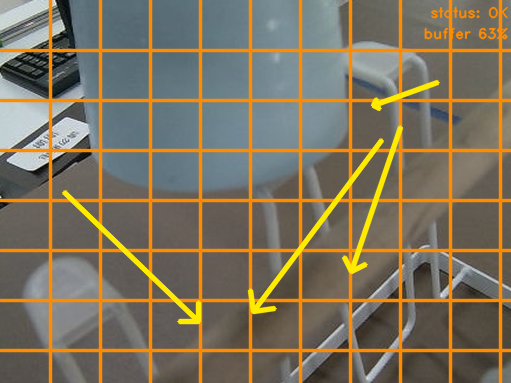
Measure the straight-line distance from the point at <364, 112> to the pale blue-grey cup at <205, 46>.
~35 centimeters
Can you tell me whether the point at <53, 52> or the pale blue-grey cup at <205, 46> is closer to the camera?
the pale blue-grey cup at <205, 46>
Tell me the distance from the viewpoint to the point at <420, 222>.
~11 centimeters
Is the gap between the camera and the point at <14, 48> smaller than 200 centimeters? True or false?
true
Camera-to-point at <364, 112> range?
~43 centimeters
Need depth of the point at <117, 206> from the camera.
~40 centimeters
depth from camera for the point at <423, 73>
~20 centimeters
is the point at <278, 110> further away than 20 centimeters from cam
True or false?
false
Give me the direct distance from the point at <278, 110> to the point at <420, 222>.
~4 centimeters
